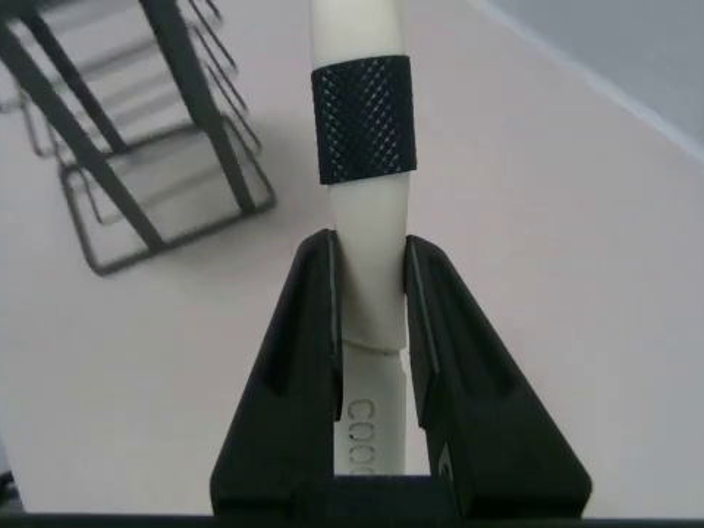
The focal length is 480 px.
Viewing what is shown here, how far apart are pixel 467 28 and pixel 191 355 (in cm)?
51.5

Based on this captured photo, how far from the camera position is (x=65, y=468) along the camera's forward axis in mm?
316

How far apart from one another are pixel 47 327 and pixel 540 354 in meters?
0.390

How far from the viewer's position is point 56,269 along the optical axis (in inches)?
15.70

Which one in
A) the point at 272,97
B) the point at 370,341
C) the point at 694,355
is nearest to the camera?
the point at 370,341

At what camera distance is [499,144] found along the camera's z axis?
1.689ft

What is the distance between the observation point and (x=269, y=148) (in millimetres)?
484

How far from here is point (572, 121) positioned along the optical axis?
530mm

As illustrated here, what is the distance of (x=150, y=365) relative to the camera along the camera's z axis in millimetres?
358

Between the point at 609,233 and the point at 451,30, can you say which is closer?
the point at 609,233

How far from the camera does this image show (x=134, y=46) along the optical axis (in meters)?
0.576

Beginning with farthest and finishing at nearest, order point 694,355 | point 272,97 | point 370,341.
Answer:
1. point 272,97
2. point 694,355
3. point 370,341

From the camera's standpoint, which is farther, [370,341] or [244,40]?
[244,40]

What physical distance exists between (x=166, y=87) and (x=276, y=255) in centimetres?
27.2

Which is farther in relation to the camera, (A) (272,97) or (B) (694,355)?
(A) (272,97)

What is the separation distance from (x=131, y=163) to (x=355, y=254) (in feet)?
1.393

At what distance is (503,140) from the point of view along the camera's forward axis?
51.8 centimetres

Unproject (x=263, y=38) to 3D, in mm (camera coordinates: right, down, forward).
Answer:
(-112, -284, 600)

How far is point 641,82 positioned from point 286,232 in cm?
36.3

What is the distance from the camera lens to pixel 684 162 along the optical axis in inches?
18.09

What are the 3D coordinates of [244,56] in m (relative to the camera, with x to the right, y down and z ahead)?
(-0.131, -0.252, 0.576)

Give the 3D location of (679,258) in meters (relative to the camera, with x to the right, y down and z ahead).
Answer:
(0.298, -0.005, 0.445)

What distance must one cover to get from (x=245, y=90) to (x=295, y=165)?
13.6 cm
